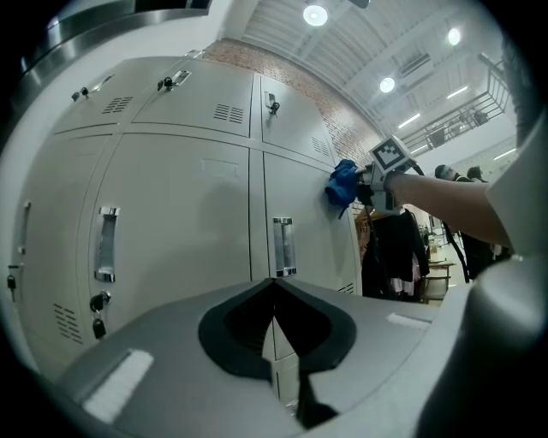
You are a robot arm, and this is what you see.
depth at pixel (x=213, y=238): 18 cm
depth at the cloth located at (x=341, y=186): 30 cm
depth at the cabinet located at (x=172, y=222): 16 cm
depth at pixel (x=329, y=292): 8 cm
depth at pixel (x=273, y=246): 22 cm
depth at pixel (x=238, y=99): 28 cm
